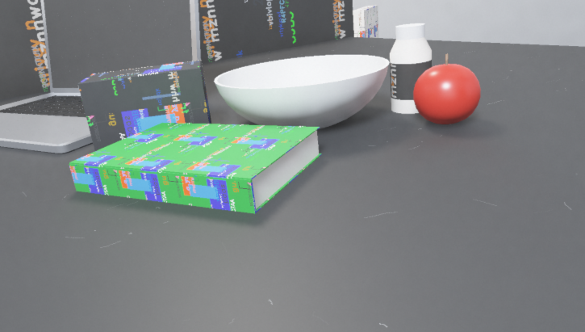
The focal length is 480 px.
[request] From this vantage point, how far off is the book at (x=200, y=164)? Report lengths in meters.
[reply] approx. 0.364 metres
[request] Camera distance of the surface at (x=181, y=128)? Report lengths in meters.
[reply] approx. 0.474 metres
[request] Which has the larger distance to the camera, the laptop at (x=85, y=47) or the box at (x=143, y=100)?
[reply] the laptop
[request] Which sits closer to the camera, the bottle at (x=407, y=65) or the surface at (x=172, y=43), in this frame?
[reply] the bottle at (x=407, y=65)
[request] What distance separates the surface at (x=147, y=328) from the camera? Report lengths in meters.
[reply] approx. 0.226 metres
